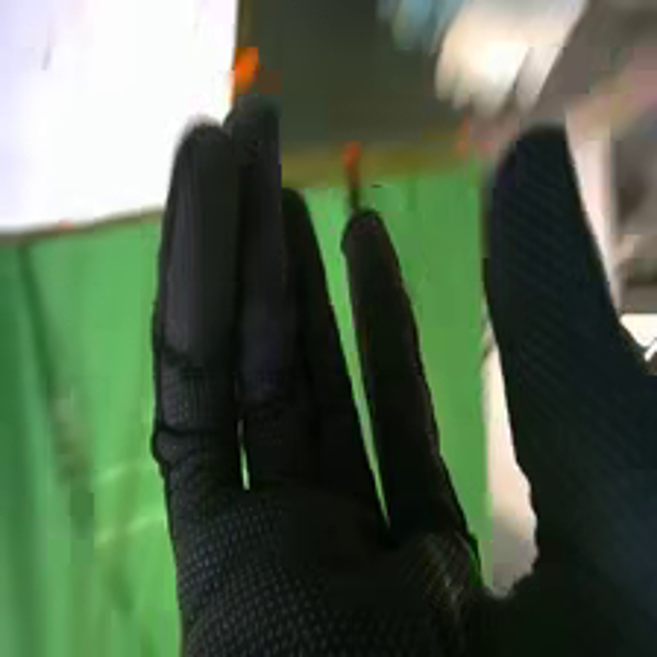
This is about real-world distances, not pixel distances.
Going straight from pixel x=473, y=470 to pixel x=19, y=362 covers 183.8 cm.
The image puts pixel x=133, y=417 at a depth of 118.3 cm.
Looking through the camera, pixel x=429, y=233 is about 152.4 cm away.
In camera coordinates, pixel x=473, y=470 has a depth of 163.6 cm.
